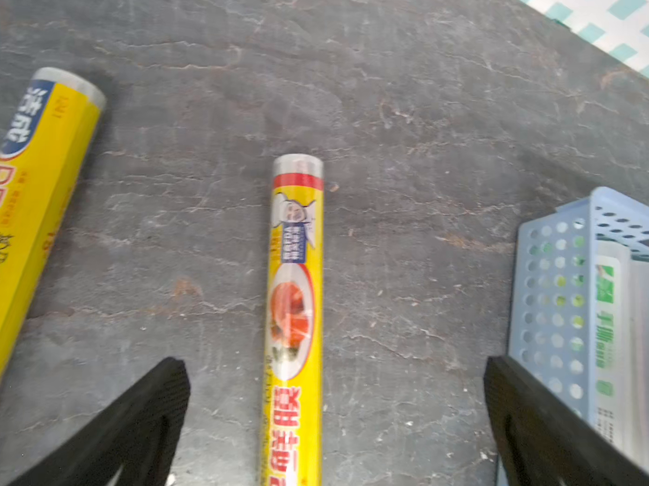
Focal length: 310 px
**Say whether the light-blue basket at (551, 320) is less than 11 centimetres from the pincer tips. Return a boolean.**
False

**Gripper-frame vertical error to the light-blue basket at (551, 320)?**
10.2 centimetres down

